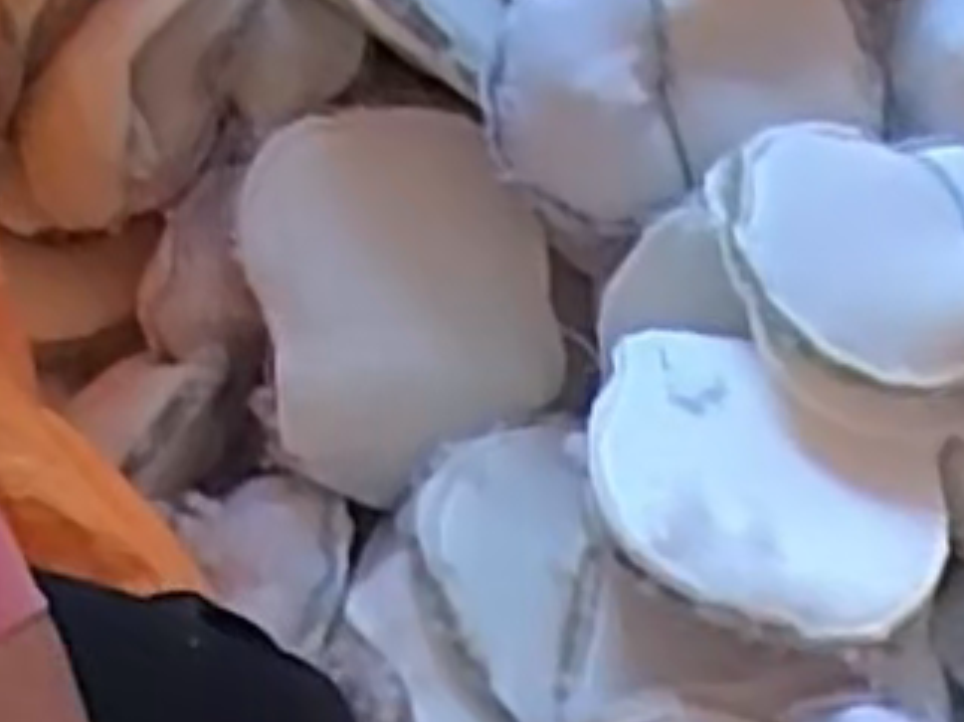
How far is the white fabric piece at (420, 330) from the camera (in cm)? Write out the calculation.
Edges: (383, 106), (383, 508)
Physical span ~ 18.8 cm
Span in the image = 508 - 106 = 402 px
Focal length ~ 1900 px
Distance from the camera = focal length * physical span / span in the image = 1900 * 18.8 / 402 = 88.9 cm
